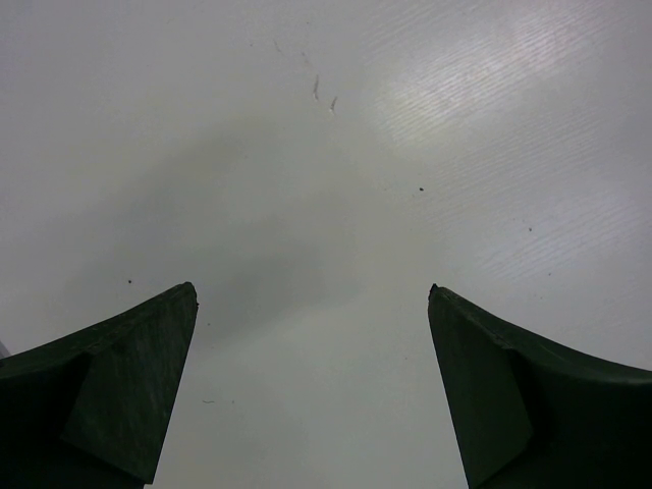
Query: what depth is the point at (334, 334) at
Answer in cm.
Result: 34.8 centimetres.
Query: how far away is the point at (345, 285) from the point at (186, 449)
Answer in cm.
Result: 22.8 centimetres.
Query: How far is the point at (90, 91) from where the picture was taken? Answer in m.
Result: 0.295 metres.
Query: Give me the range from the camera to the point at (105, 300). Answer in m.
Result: 0.341 metres.
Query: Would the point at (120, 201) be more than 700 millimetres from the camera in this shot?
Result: Nope.
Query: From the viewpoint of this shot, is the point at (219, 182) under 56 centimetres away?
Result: Yep.
